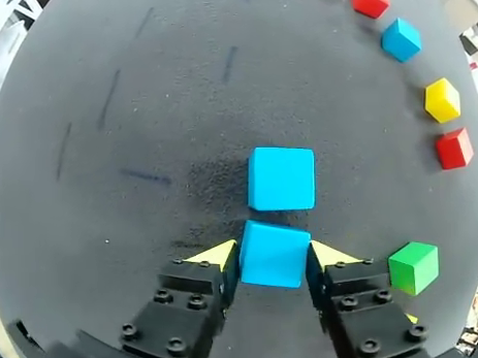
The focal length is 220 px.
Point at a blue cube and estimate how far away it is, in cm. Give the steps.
Location: (281, 172)
Edges: (282, 148), (282, 209)
Size in the image = 209 − 148 = 61 px
Physical size ≈ 3.0 cm
Depth = focal length × physical size ÷ size in the image = 220 × 3.0 ÷ 61 = 10.8 cm
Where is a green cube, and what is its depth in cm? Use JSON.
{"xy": [414, 264], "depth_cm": 11.6}
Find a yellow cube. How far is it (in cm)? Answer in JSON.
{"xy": [442, 97], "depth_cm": 15.3}
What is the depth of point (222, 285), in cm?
7.6
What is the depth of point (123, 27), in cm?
12.7
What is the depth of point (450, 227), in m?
0.164
